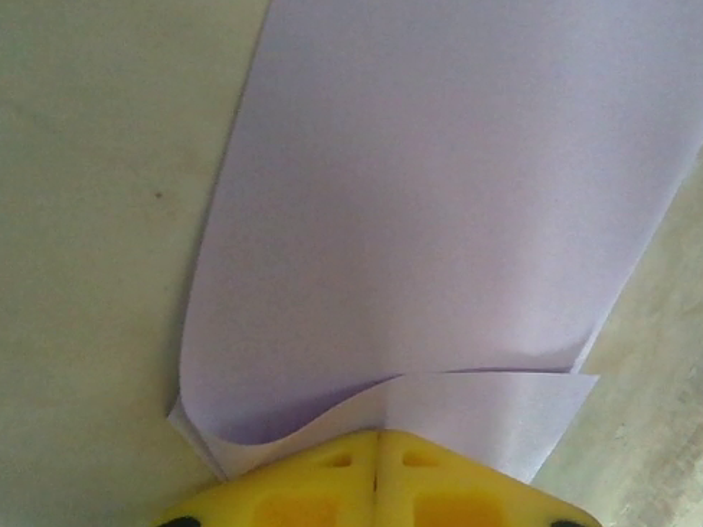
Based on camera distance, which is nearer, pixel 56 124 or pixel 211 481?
pixel 56 124

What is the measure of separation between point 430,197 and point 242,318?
1.15 inches

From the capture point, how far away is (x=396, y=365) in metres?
0.09

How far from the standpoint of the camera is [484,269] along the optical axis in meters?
0.09

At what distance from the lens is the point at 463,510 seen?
71 mm

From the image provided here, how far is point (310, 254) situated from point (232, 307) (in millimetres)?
11

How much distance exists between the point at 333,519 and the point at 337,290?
0.093 feet

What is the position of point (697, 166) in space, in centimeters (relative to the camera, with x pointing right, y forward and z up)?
(8.2, 12.9, 2.3)

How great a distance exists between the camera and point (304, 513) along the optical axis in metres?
0.07

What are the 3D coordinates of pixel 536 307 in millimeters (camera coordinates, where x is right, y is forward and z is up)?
(35, 107, -8)

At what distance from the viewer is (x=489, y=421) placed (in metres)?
0.12

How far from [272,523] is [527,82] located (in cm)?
6.7

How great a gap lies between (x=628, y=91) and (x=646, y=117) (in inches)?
0.43

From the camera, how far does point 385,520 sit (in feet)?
0.21

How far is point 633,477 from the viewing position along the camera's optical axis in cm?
22.4

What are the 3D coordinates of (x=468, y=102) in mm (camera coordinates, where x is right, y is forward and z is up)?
(15, 72, 21)

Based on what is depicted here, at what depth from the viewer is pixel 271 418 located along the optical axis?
76mm

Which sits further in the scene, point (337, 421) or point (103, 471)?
point (337, 421)

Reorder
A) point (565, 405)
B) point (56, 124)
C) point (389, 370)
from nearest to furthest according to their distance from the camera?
point (56, 124) < point (389, 370) < point (565, 405)

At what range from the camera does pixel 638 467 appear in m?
0.22

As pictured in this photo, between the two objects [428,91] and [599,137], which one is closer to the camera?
[428,91]

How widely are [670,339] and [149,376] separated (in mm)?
167

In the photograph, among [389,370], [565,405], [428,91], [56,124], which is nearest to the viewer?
[56,124]
